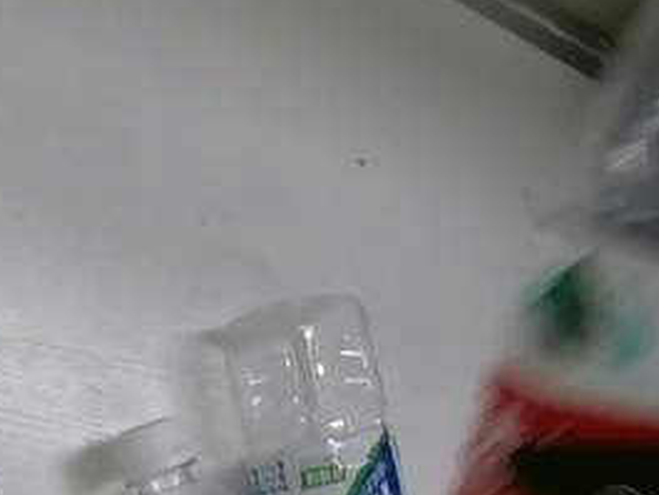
[request] Quick one: depth of the surface at (41, 483) (millimetres)? Roughly is fine.
[reply] 415 millimeters.
[request] Depth-wise, the surface at (381, 282) or the surface at (85, 195): which comes first?
[reply] The surface at (85, 195).
[request] What distance is the surface at (157, 322) from the camera at (millimetres)? Roughly is fine.
[reply] 473 millimeters.
[request] depth from camera for the surface at (100, 157)
Measure in millimetres. Roughly is fine.
[reply] 481 millimeters.
